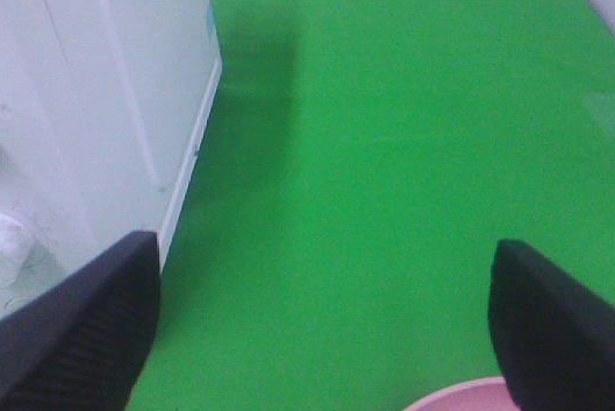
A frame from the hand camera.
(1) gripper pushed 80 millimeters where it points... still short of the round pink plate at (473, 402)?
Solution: Yes.
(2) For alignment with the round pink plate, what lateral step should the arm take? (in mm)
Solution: 73 millimeters to the right.
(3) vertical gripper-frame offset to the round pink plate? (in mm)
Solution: 161 millimeters down.
